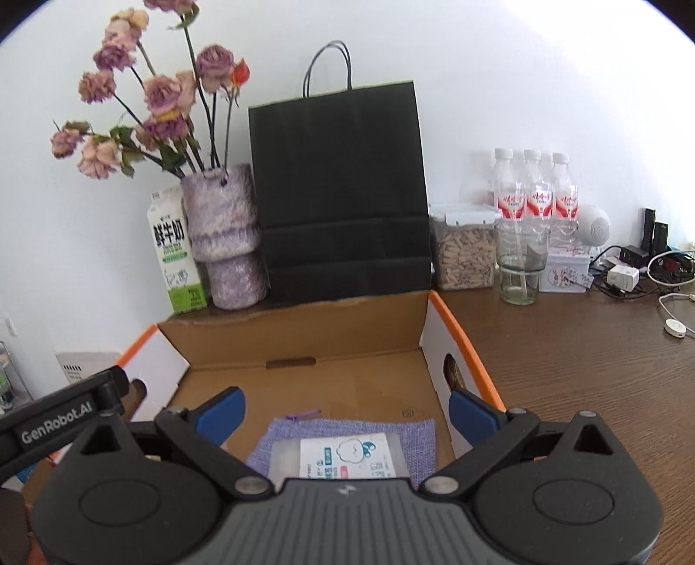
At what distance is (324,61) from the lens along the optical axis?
421 mm

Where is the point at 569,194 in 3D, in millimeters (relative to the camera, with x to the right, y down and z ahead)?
(399, -215, 452)

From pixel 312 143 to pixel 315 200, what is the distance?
87 mm

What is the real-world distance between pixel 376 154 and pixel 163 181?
446mm

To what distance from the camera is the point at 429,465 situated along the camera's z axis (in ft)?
0.685

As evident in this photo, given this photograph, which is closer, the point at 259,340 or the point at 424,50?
the point at 259,340

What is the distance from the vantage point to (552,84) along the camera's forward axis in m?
0.396

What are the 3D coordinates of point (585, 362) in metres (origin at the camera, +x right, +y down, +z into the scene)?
(0.262, 0.054, 0.284)

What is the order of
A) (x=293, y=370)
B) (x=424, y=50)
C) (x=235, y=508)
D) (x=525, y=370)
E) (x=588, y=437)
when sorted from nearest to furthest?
(x=235, y=508), (x=588, y=437), (x=525, y=370), (x=293, y=370), (x=424, y=50)

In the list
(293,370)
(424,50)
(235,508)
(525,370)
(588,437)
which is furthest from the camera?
(424,50)

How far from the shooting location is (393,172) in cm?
41.4

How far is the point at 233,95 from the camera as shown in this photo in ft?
0.978

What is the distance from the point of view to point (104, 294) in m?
0.680

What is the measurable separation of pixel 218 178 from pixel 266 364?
0.952 feet

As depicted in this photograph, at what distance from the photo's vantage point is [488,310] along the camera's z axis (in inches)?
16.61

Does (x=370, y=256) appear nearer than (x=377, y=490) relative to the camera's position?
No

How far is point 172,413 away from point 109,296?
837mm

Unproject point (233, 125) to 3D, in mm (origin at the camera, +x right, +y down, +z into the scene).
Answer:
(-206, -340, 484)

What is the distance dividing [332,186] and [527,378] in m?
0.355

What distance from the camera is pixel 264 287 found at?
1.830ft

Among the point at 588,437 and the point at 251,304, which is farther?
the point at 251,304

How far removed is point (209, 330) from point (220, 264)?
19.2 centimetres

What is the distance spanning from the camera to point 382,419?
26.9cm
